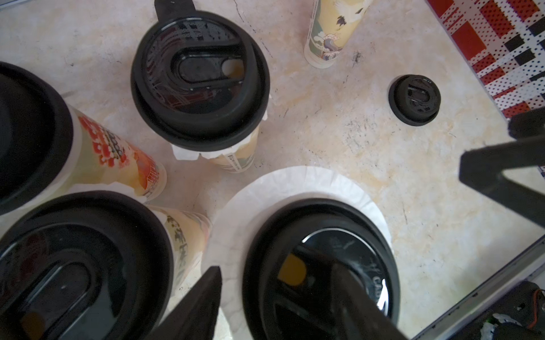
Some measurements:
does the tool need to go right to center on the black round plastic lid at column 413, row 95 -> yes
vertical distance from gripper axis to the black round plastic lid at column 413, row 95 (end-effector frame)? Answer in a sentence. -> It's 45 mm up.
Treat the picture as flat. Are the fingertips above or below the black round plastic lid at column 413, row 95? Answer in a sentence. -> The fingertips appear below the black round plastic lid at column 413, row 95 in the picture.
